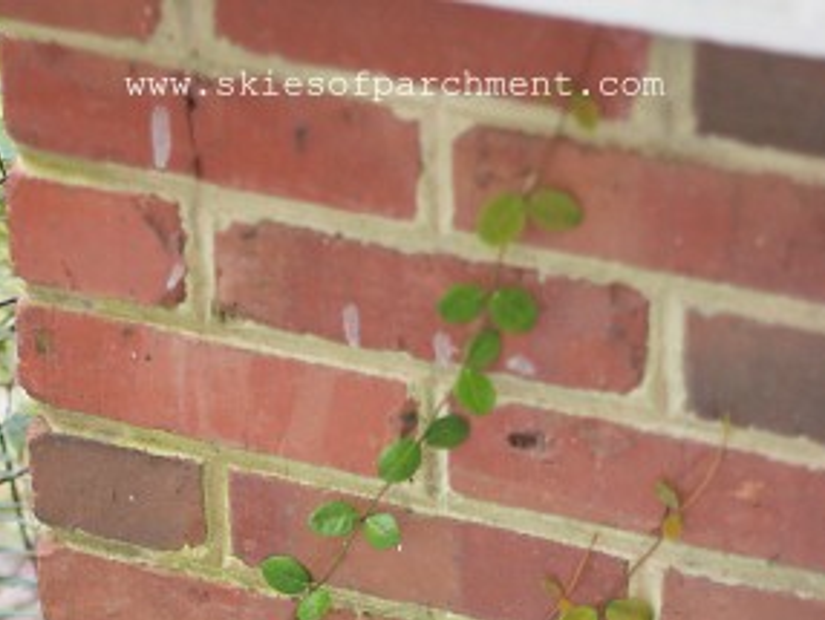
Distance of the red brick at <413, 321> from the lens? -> 1.41 m
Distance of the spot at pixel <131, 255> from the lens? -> 1.46 m
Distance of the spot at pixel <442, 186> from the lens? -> 1.37 m
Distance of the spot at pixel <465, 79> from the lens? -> 1.34 m
